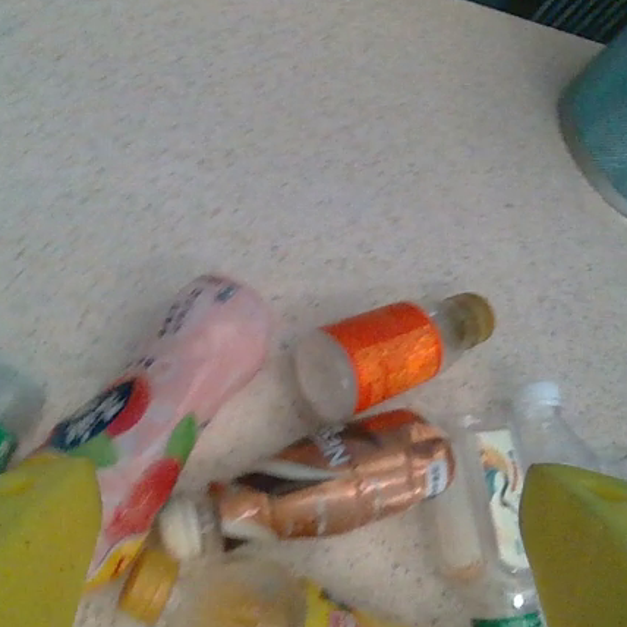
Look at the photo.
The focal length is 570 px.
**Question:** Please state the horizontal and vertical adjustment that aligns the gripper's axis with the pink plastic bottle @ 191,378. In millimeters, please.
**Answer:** 60 left, 102 down

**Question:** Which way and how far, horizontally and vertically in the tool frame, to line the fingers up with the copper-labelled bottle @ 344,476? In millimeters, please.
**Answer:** 20 right, 159 down

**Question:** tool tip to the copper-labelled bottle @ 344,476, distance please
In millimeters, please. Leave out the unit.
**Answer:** 224

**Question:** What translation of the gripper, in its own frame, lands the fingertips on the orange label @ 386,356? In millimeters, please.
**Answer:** 45 right, 120 down, 215 forward

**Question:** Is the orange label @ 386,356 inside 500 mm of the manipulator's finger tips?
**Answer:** Yes

